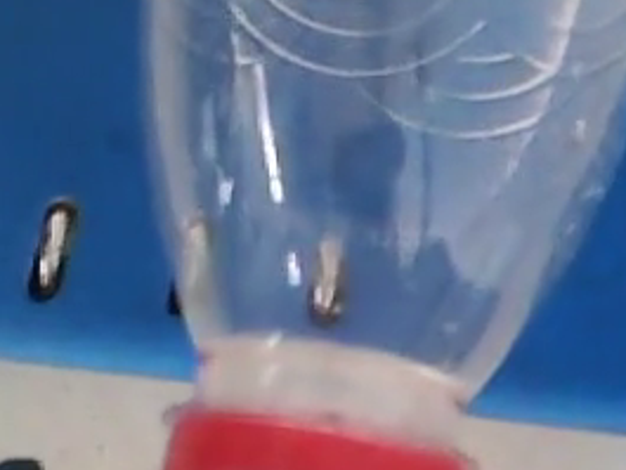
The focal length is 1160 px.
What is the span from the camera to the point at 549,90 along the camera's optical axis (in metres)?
0.153

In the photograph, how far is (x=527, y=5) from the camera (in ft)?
0.499

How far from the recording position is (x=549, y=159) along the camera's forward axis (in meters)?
0.153

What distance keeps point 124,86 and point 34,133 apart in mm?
14

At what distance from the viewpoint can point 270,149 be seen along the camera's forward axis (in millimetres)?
144

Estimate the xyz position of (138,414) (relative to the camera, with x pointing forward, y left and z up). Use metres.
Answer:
(0.179, 0.026, -0.027)

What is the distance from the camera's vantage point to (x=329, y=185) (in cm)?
14.2

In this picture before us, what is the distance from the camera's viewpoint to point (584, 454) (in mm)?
176

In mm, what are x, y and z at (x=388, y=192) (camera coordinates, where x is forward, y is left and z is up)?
(142, -9, 5)

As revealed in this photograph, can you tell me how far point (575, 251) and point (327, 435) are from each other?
0.062 meters

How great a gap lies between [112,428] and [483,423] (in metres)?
0.056

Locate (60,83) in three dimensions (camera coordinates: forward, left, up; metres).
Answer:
(0.171, 0.036, 0.022)

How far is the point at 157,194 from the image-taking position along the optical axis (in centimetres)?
16.4

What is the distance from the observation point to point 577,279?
0.162 meters

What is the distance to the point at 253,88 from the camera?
147mm
